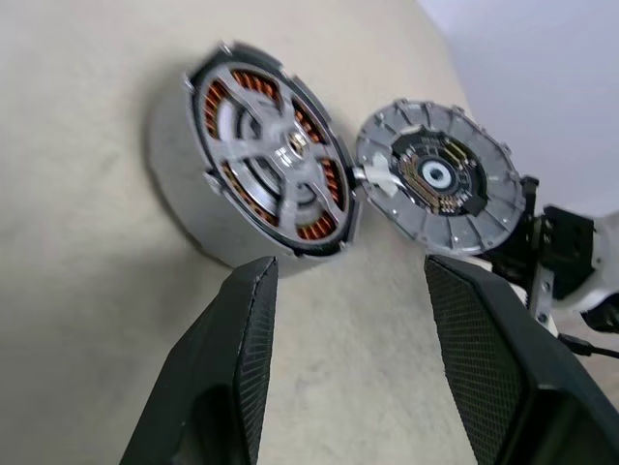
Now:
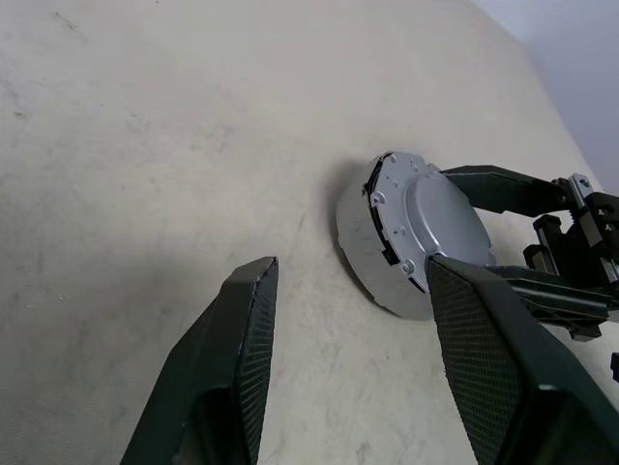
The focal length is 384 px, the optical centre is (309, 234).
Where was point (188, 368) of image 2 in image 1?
on the gripper
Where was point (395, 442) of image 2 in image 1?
hidden
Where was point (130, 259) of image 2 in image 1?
out of view
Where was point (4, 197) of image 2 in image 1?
out of view
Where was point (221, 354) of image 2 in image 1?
on the gripper
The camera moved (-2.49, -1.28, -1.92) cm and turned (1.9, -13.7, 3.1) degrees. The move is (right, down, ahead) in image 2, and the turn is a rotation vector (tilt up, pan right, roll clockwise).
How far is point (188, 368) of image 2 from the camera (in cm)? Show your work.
In image 1: it moves with the camera, so can't triangulate
Depth by eye ≈ 6.4 cm
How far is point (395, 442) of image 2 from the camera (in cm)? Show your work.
In image 1: hidden, so can't triangulate
Depth by eye ≈ 15.4 cm
